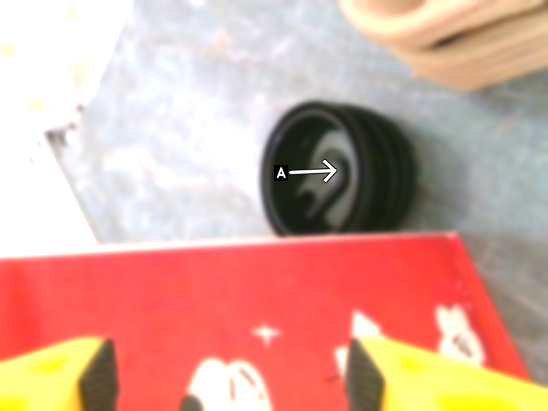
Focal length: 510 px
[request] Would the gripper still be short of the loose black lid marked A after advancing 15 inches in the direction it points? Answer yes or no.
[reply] No.
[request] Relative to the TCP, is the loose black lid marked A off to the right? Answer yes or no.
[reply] Yes.
